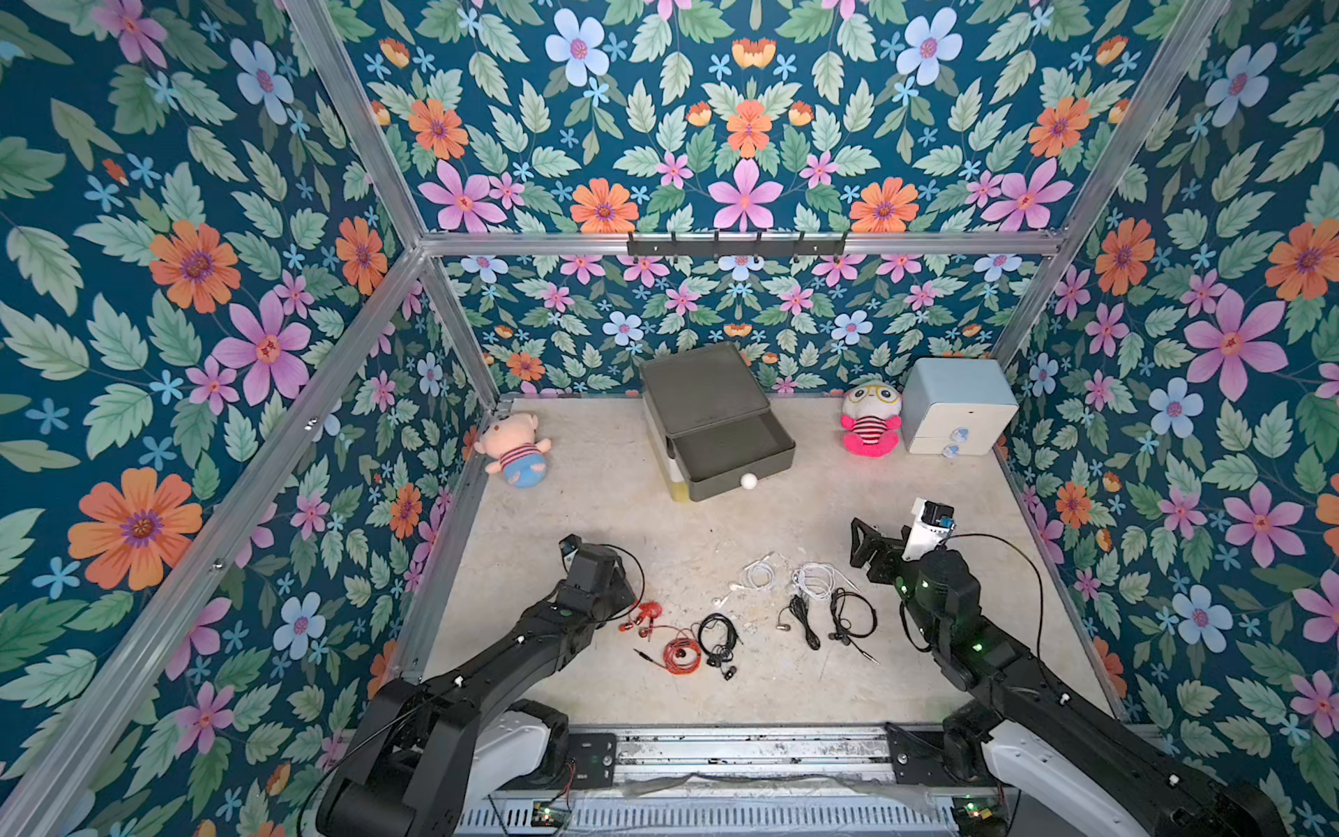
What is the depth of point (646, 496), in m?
1.060
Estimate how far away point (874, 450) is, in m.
1.076
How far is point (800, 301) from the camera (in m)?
1.072
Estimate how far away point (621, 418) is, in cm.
119.0
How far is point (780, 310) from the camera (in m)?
1.088
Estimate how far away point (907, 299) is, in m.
1.067
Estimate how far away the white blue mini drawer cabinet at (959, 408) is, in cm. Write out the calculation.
Edges: (959, 360), (959, 455)
True size: about 20.0 cm
Size in the image = 455 - 360 = 95 px
Focal length: about 510 px
Distance = focal length * true size / size in the image = 510 * 20.0 / 95 = 107.4 cm
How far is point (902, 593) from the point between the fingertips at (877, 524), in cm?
14.3
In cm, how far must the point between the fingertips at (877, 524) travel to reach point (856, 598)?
16.7
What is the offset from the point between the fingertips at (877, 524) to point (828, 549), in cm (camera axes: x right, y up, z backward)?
-4.5, -7.1, -15.2
